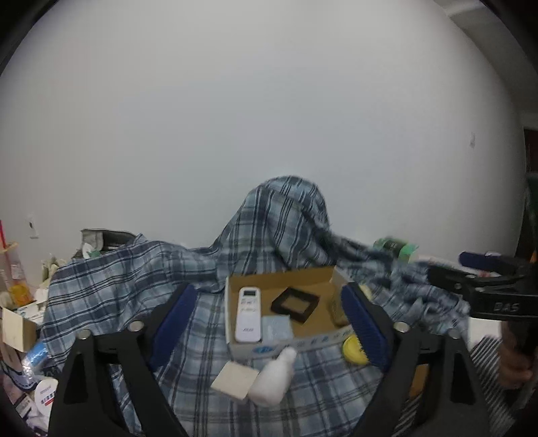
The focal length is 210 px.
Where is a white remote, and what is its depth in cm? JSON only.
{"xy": [248, 314], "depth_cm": 32.9}
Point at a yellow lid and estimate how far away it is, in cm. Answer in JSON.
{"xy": [353, 348], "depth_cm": 25.3}
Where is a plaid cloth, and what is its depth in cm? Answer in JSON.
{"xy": [134, 285], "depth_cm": 31.8}
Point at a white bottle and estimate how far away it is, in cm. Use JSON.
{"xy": [274, 376], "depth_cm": 19.0}
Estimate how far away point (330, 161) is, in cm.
54.3
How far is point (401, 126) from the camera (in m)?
0.546
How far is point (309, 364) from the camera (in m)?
0.240
